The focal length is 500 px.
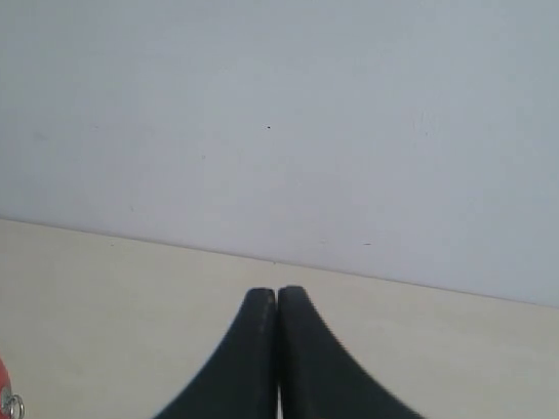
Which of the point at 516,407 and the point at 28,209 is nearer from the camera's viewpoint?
the point at 516,407

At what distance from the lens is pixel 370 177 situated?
44.7 centimetres

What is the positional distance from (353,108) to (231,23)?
0.118 metres

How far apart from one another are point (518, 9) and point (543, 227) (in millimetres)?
192

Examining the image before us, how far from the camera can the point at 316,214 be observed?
0.492m

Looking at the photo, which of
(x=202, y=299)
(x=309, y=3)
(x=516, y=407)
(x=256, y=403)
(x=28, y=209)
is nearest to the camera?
(x=256, y=403)

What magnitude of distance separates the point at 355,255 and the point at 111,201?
270mm

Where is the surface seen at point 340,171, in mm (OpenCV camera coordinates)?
(54, -34, 452)

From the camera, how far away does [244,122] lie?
0.444 m

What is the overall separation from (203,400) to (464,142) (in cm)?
37.4

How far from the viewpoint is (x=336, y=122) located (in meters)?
0.420

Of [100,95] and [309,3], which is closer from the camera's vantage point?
[309,3]

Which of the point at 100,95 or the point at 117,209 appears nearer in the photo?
the point at 100,95

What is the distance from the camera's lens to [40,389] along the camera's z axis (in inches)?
16.95

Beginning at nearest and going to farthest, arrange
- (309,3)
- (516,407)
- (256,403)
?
(256,403) < (309,3) < (516,407)

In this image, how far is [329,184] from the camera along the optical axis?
464 mm

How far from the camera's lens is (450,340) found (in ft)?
1.518

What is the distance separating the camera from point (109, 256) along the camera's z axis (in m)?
0.547

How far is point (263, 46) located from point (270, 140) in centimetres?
8.7

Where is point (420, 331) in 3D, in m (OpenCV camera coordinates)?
(0.127, 0.110, 0.471)

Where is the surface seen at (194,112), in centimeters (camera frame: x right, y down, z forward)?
(-7.7, -8.8, 45.0)

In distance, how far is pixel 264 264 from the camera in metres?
0.536

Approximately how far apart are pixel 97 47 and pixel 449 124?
30.2cm
